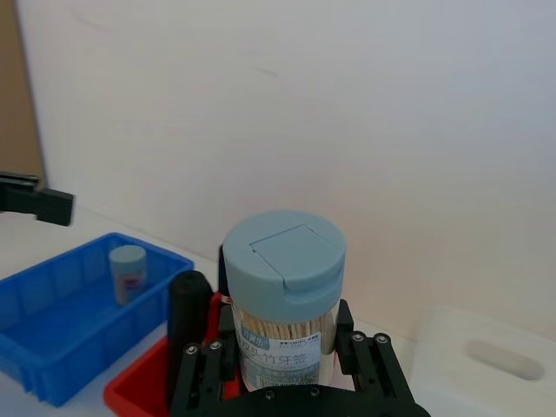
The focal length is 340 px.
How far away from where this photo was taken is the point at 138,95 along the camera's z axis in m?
0.62

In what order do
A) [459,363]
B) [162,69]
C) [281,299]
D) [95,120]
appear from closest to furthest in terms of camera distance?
[281,299] < [459,363] < [162,69] < [95,120]

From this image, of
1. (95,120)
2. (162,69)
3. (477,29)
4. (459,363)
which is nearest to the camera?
(477,29)

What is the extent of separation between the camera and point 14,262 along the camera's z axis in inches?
23.51

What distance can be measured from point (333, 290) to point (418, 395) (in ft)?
1.28

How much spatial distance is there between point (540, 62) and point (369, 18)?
7.45 inches

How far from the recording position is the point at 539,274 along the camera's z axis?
0.41 metres

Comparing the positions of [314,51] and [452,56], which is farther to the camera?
[314,51]

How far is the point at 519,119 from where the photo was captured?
37.2 cm

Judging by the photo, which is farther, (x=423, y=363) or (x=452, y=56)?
(x=423, y=363)

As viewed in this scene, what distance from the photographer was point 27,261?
599mm

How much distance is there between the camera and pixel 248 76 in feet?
1.67

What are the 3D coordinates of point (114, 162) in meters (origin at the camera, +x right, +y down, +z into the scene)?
(-0.336, -0.095, 0.704)

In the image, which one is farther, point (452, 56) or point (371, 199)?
point (371, 199)

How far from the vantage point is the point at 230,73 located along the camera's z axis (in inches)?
20.52

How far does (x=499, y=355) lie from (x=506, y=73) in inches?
12.68

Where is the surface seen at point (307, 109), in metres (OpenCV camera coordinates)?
(0.044, -0.141, 0.483)

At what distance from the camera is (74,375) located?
367 millimetres

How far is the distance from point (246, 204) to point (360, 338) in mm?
454

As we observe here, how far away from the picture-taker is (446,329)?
16.25 inches

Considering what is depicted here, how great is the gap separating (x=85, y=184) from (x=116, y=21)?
363 millimetres

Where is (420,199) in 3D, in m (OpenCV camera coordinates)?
(0.188, -0.013, 0.448)

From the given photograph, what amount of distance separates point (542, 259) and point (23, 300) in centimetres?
66.1
